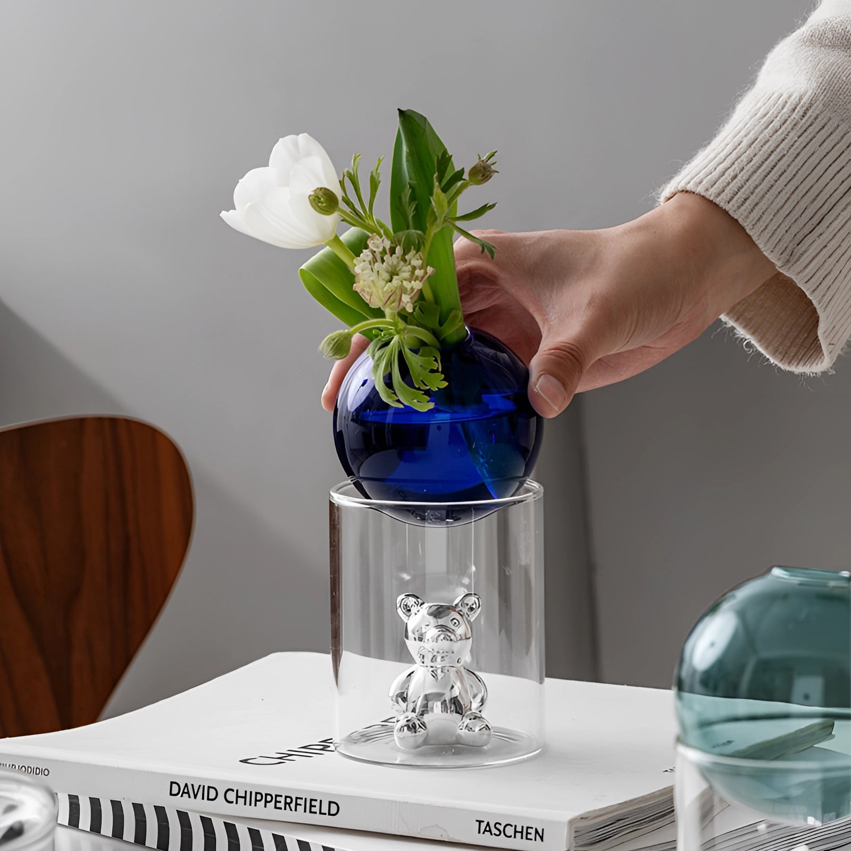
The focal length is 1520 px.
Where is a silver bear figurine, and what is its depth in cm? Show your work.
Location: (439, 676)
Endpoints: (437, 603), (441, 743)
Apparent span = sqrt((441 - 437)^2 + (743 - 603)^2) = 140 px
Physical span ≈ 5.5 cm
Depth = focal length * physical span / apparent span = 1520 * 5.5 / 140 = 59.7 cm
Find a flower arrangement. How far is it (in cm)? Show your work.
Location: (374, 250)
Endpoints: (308, 135), (446, 385)
Apparent span = sqrt((446 - 308)^2 + (385 - 135)^2) = 286 px
Physical span ≈ 10.4 cm
Depth = focal length * physical span / apparent span = 1520 * 10.4 / 286 = 55.3 cm
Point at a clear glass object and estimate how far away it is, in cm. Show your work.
Location: (437, 629)
Endpoints: (432, 504), (445, 767)
Apparent span = sqrt((445 - 432)^2 + (767 - 504)^2) = 263 px
Physical span ≈ 10.6 cm
Depth = focal length * physical span / apparent span = 1520 * 10.6 / 263 = 61.3 cm
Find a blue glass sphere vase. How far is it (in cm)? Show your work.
Location: (446, 433)
Endpoints: (337, 452), (534, 411)
Apparent span = sqrt((534 - 337)^2 + (452 - 411)^2) = 201 px
Physical span ≈ 7.5 cm
Depth = focal length * physical span / apparent span = 1520 * 7.5 / 201 = 56.7 cm
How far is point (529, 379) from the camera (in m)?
0.581
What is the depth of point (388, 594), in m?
0.612
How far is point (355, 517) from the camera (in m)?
0.615
